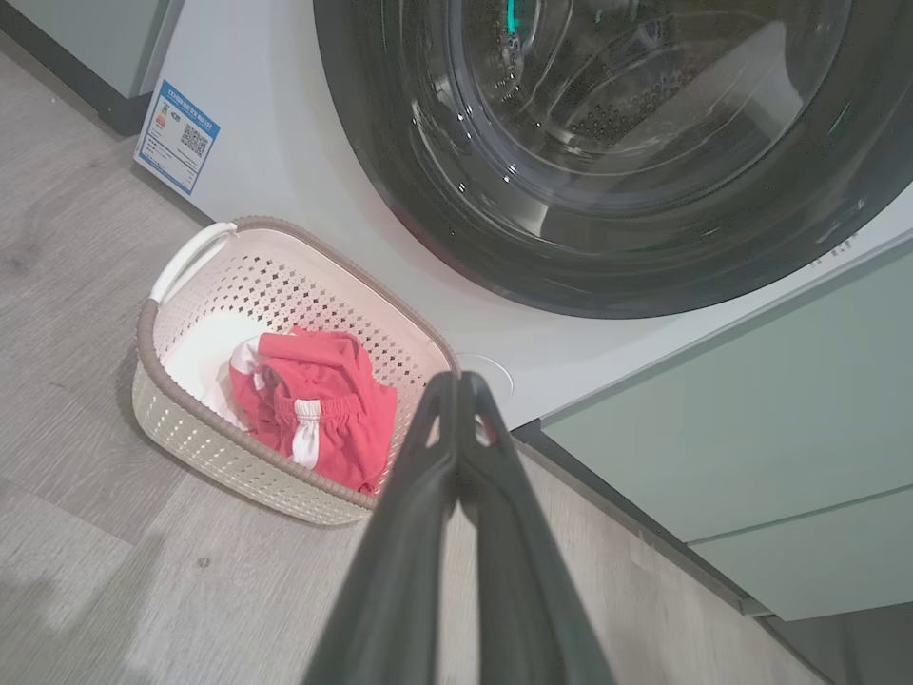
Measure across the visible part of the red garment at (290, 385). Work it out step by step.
True size ≈ 17.5 cm
Endpoints: (232, 361), (393, 429)
Size in pixels = √((393 - 232)² + (429 - 361)²) = 175 px
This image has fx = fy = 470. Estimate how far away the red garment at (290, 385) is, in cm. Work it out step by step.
Depth = focal length × true size / size in pixels = 470 × 17.5 / 175 = 47.0 cm
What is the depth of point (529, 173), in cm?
46.5
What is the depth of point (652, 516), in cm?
84.3
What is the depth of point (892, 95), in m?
0.325
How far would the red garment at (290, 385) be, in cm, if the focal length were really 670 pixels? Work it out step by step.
Depth = focal length × true size / size in pixels = 670 × 17.5 / 175 = 67.0 cm
